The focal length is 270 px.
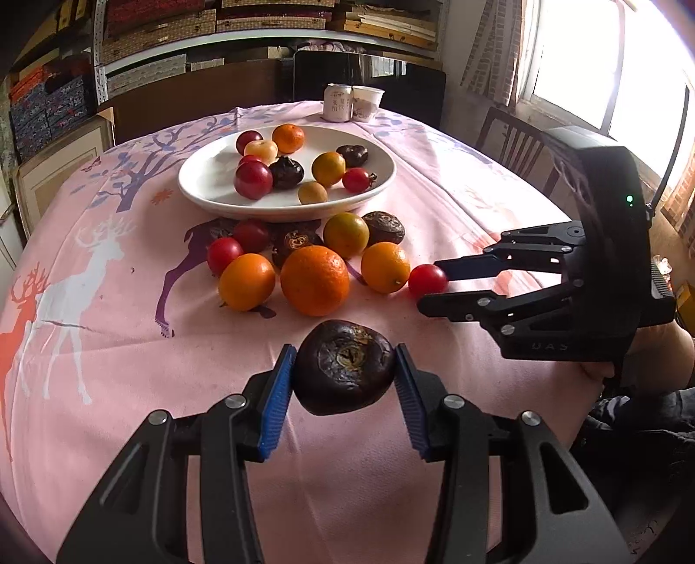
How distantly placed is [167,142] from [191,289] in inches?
18.53

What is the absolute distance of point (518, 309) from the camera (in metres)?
0.12

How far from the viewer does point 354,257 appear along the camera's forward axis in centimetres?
22.3

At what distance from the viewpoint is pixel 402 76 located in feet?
3.68

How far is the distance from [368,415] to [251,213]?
0.17 metres

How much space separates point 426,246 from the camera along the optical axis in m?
0.25

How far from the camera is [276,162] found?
26.3 centimetres

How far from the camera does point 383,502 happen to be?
0.10 m

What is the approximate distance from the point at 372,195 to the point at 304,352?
171 millimetres

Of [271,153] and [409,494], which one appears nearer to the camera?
[409,494]

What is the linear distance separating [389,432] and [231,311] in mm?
131

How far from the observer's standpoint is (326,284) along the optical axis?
0.522 feet

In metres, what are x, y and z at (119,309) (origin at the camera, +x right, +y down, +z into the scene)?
(-0.183, 0.019, 0.161)

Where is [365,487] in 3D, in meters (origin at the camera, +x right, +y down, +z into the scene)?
(0.011, 0.103, 0.107)

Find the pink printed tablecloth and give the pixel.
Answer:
[109, 347]

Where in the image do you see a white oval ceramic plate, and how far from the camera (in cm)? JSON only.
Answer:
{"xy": [209, 182], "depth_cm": 27.4}

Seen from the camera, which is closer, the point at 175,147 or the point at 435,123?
the point at 175,147

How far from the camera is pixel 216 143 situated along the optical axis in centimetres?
30.6
